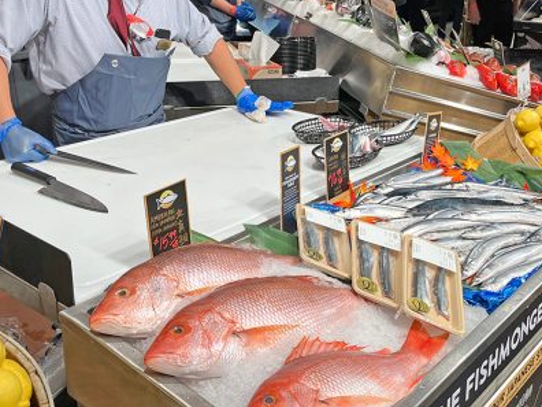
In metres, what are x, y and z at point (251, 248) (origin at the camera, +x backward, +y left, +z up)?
(-1.49, 0.04, -0.10)

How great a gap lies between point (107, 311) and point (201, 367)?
22 cm

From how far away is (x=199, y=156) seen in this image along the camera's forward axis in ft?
7.37

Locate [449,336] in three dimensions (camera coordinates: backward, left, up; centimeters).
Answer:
(-128, -34, -25)

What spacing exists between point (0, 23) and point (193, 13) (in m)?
0.80

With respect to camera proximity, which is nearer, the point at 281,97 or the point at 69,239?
the point at 69,239

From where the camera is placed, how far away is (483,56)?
4309 mm

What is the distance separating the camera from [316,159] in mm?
2202

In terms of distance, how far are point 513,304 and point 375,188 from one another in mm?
535

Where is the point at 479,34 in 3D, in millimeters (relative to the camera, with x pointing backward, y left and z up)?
(-7737, -2461, 1983)

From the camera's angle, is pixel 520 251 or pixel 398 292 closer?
pixel 398 292

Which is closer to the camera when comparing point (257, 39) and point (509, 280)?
point (509, 280)

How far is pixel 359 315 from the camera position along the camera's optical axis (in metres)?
1.35

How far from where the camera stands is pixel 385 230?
4.38ft

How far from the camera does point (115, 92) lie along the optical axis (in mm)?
2504

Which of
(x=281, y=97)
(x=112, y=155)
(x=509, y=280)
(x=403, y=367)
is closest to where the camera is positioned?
(x=403, y=367)

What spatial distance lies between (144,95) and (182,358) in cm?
169

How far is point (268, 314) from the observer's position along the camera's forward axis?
1214 millimetres

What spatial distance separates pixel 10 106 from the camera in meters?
2.32

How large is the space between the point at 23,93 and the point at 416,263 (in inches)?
132

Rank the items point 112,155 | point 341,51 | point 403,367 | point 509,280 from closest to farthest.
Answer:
point 403,367
point 509,280
point 112,155
point 341,51

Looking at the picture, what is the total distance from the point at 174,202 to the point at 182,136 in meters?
1.05

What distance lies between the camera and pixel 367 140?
219cm
